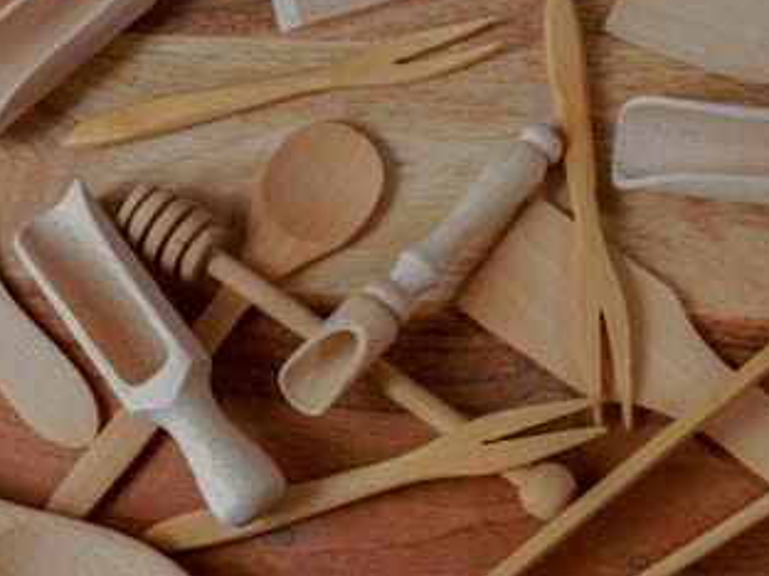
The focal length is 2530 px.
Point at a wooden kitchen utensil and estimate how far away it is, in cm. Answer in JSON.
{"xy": [301, 321], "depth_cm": 71.2}
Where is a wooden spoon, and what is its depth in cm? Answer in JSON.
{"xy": [274, 247], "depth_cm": 73.0}
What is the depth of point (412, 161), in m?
0.74
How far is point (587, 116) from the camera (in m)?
0.73
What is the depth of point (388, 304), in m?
0.70
